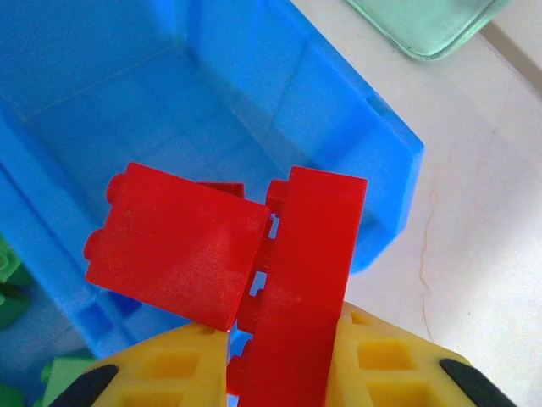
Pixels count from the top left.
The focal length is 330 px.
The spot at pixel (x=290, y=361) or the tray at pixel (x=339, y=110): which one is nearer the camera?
The spot at pixel (x=290, y=361) is nearer.
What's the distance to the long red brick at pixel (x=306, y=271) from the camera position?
Its depth is about 79 millimeters.
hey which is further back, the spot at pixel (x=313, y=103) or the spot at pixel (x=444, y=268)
The spot at pixel (x=444, y=268) sits farther back.
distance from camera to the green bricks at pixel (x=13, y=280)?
I'd say 177 millimeters.
